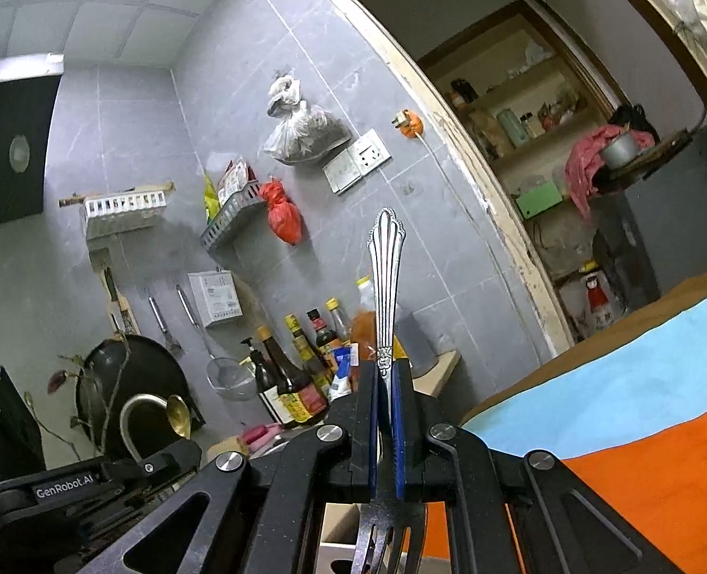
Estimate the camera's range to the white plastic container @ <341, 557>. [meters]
The camera is 0.126 meters from the white plastic container @ <341, 557>.
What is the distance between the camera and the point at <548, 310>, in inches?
Maybe 23.5 inches.
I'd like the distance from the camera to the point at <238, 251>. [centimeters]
Its depth is about 103.0 centimeters.
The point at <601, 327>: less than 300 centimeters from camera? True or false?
True.
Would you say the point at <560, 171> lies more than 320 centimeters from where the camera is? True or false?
False.
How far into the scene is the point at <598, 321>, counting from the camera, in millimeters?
That's 1225 millimeters.
